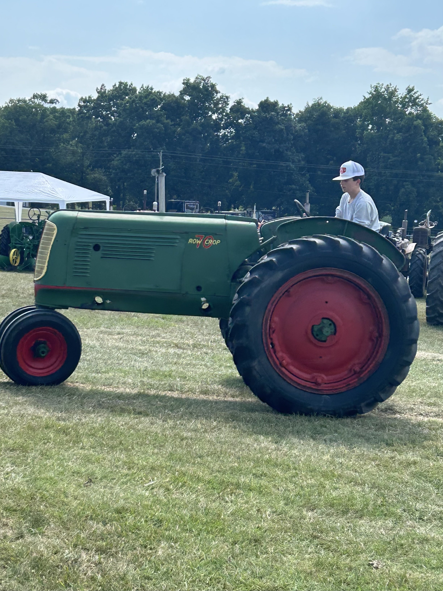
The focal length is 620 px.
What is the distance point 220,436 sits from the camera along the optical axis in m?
4.18

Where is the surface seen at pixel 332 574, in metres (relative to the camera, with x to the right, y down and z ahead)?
(0.47, 1.18, 2.60)

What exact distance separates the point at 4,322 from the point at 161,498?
2927 mm

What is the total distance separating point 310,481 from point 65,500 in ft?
4.38

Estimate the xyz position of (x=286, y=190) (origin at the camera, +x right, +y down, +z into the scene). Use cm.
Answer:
(606, -980, 5759)

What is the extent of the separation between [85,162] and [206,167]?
12.3m

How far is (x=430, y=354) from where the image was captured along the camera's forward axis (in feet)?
26.3

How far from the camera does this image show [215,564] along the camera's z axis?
2.62 m

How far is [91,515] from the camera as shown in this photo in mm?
2936

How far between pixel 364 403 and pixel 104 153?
2400 inches

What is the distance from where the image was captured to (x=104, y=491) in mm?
3197

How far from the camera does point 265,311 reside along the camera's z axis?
4.80 meters

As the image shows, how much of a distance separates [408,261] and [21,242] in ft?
35.5

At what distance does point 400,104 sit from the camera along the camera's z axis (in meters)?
63.6

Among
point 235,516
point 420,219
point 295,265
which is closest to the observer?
point 235,516

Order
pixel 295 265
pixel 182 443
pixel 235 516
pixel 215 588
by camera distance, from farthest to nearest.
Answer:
1. pixel 295 265
2. pixel 182 443
3. pixel 235 516
4. pixel 215 588

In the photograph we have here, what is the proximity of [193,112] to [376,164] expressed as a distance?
19083 millimetres

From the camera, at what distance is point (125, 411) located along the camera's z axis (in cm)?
475

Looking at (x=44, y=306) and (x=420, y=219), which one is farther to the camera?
(x=420, y=219)

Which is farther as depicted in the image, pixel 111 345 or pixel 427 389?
pixel 111 345

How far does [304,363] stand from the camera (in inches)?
195

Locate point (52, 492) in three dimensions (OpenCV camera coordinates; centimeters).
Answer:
(-86, 100, 315)

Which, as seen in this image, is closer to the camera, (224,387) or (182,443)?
(182,443)
